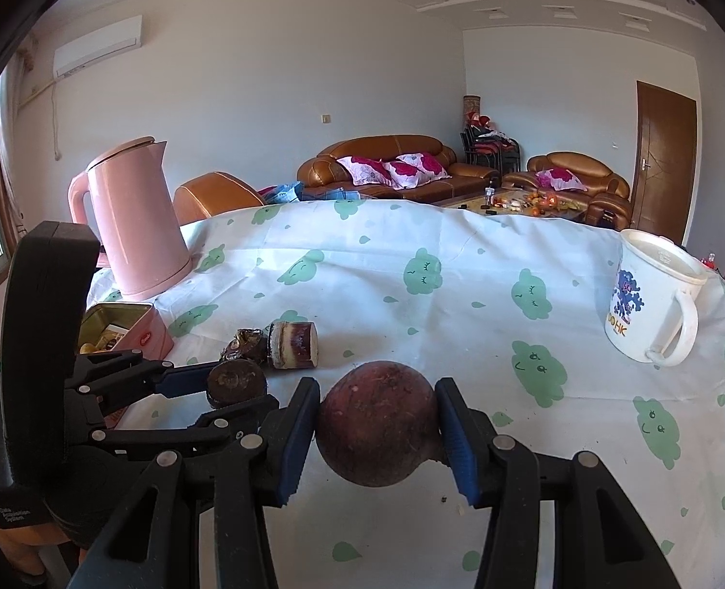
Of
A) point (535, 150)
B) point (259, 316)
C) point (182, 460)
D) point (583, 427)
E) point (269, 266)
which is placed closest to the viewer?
point (182, 460)

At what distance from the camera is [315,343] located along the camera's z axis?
0.224 m

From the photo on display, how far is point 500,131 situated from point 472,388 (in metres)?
4.503

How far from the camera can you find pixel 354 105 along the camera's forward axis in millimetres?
2671

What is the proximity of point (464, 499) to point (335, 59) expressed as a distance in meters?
3.349

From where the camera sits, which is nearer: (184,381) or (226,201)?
(184,381)

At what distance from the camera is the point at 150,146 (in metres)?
0.300

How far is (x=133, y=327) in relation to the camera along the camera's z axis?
20.7cm

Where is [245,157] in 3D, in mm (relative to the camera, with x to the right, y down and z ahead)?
(-1022, -1197, 2240)

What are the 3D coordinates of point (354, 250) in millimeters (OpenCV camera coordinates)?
(-10, -54, 362)

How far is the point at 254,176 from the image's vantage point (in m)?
2.364

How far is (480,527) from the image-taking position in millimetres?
104

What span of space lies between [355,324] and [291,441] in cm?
18.5

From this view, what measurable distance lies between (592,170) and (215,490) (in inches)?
152.54

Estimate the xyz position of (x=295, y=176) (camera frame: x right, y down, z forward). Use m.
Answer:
(-0.637, -1.118, 2.607)

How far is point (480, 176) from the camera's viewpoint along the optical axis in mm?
2907

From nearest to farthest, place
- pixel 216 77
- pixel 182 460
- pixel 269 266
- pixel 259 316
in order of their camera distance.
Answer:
pixel 182 460 → pixel 259 316 → pixel 269 266 → pixel 216 77

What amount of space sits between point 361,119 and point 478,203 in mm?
1825

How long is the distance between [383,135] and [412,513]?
10.747 feet

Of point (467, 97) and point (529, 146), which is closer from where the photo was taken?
point (529, 146)

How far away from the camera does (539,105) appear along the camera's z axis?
9.307 ft

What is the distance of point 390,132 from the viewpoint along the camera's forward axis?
120.34 inches

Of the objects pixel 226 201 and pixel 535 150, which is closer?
pixel 226 201
